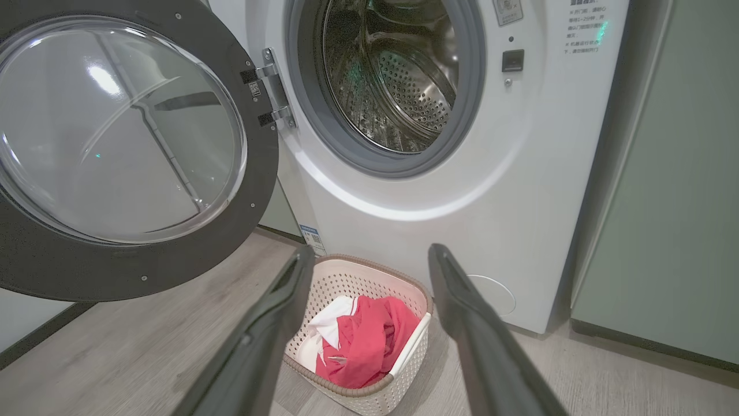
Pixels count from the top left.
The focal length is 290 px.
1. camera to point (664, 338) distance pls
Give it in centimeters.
The camera is 41.7 cm from point (664, 338).
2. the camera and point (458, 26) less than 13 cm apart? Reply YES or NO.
NO.
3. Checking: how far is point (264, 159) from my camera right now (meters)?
0.552 m or so.
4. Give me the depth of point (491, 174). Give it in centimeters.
That's 41.7 cm.
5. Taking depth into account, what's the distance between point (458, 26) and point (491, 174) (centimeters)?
Approximately 19.7 cm.
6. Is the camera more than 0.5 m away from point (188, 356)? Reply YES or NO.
YES.
